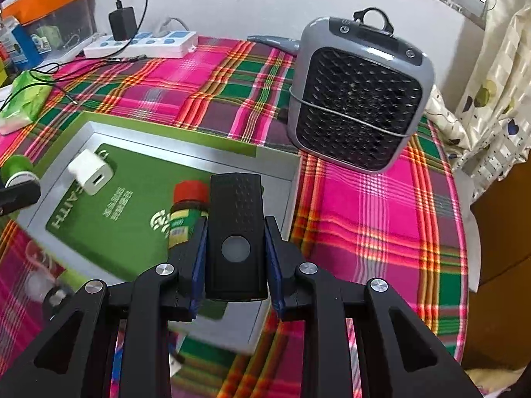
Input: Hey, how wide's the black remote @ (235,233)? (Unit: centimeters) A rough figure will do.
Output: 3 cm
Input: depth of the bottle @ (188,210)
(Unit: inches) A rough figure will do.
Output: 6 in
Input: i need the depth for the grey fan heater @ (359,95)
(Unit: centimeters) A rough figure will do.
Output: 15 cm
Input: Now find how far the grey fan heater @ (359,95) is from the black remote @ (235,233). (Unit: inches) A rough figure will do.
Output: 5 in
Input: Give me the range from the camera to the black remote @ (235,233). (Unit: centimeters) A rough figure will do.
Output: 11 cm
